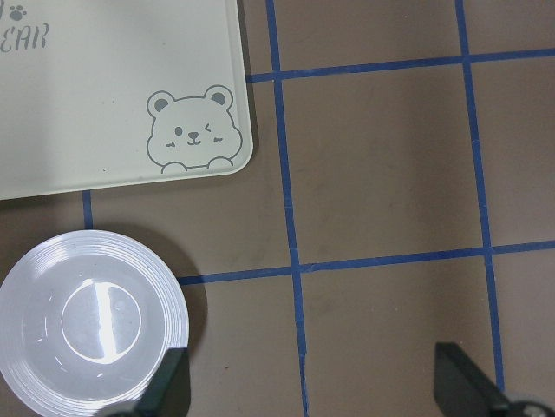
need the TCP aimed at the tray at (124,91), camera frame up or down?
Up
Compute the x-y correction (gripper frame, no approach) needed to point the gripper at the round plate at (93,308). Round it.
Left: 24 cm / down: 10 cm
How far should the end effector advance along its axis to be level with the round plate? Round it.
Roughly 31 cm
